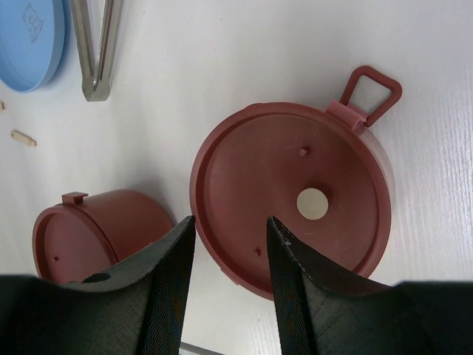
(1) The maroon lid at pixel (75,257) sideways from the fingers: how far? (Unit: cm) Tell me briefly.
Solution: Maybe 16.8 cm left.
(2) Must the end effector translate rightward to align with the red loop handle at pixel (365,70)?
Solution: Yes.
(3) What is the depth gap between the gripper fingertips and the maroon lid at pixel (75,257), along the approach direction only? (Unit: cm) Tell me briefly.
Solution: Around 5.4 cm forward.
(4) How much reach is still needed along the approach axis to get level with the red loop handle at pixel (365,70)? (Unit: cm) Tell me briefly.
Solution: Around 12.1 cm forward.
